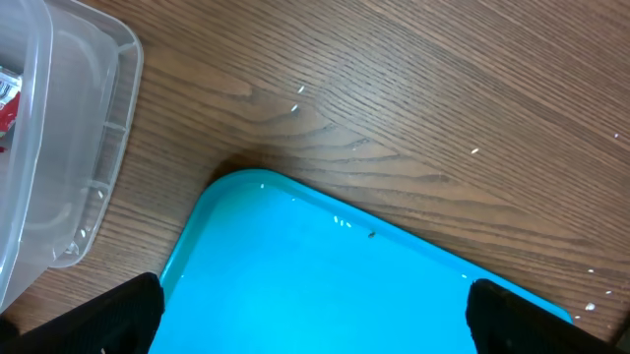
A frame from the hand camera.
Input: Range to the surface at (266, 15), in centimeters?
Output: 23.2 centimeters
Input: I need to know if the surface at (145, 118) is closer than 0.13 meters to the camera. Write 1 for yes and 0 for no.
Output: 0
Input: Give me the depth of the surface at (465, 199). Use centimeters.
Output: 29.5 centimeters
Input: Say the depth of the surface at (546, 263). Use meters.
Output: 0.328 meters
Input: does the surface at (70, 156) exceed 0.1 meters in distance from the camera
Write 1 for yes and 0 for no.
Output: 1
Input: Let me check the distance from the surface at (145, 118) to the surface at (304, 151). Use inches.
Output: 4.8 inches
